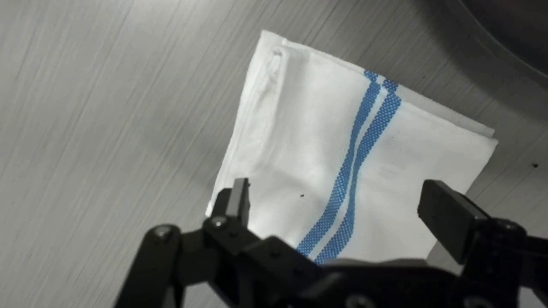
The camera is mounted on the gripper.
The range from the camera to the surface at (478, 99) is 21 centimeters.
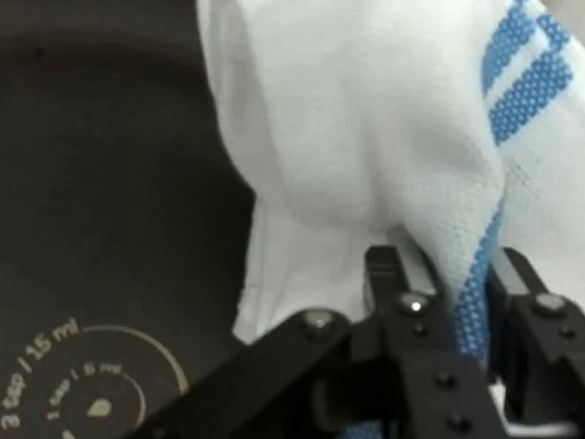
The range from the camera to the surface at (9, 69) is 19 centimeters.
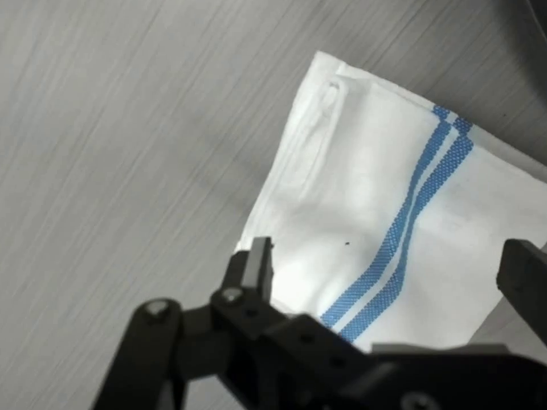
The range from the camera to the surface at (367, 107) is 20 centimeters.
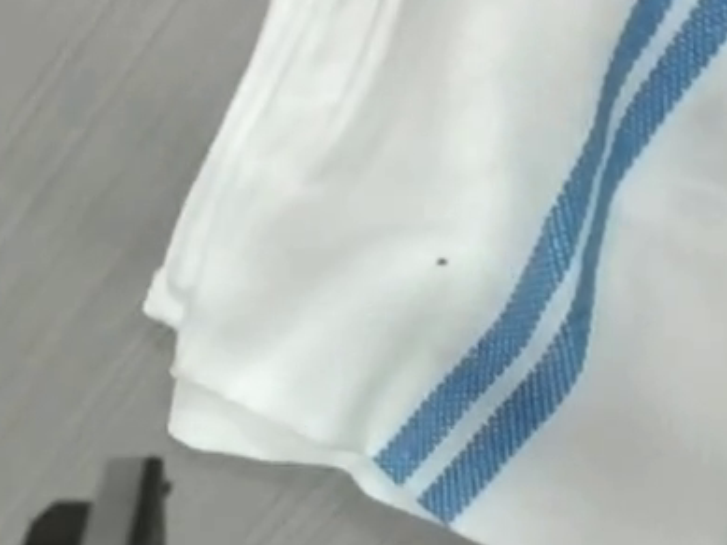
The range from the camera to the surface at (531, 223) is 31 centimeters.
